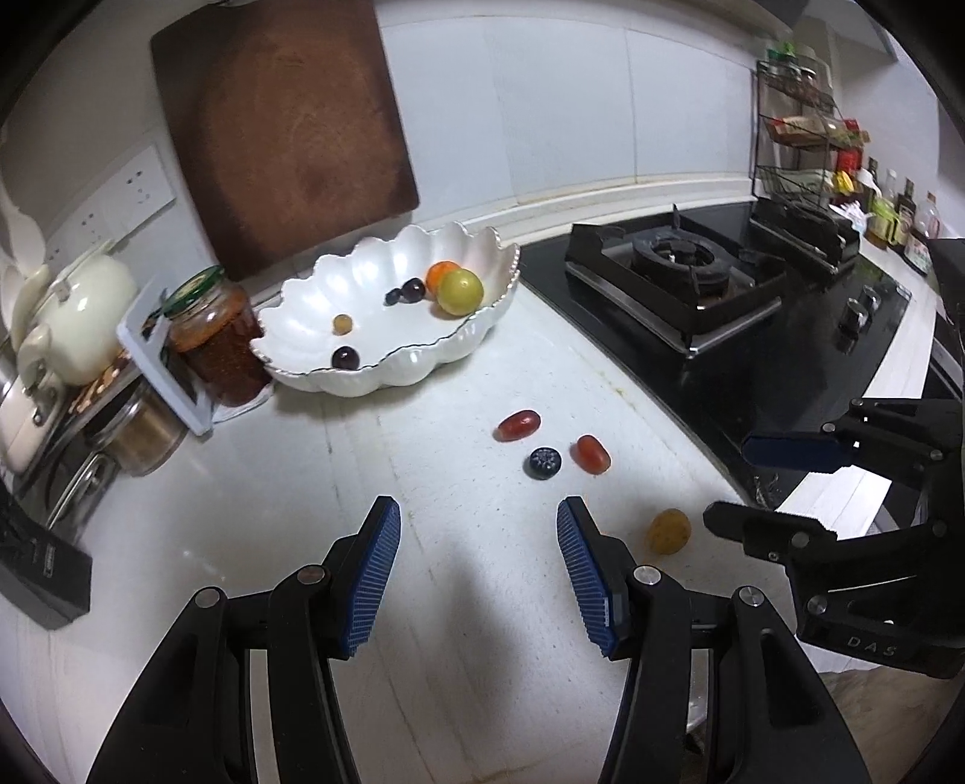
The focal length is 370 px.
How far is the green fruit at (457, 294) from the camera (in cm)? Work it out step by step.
Physical size ~ 4.7 cm
Opposite edges: (443, 309), (476, 276)
Size in pixels = sqrt((476 - 443)**2 + (309 - 276)**2) = 47 px
Distance from the camera = focal length * physical size / size in pixels = 370 * 4.7 / 47 = 37.0 cm
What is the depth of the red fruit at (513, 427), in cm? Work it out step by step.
Physical size ~ 3.5 cm
Opposite edges: (496, 438), (538, 414)
Size in pixels = sqrt((538 - 496)**2 + (438 - 414)**2) = 48 px
Distance from the camera = focal length * physical size / size in pixels = 370 * 3.5 / 48 = 27.0 cm
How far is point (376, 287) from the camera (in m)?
0.446
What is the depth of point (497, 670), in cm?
17.0
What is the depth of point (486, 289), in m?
0.383
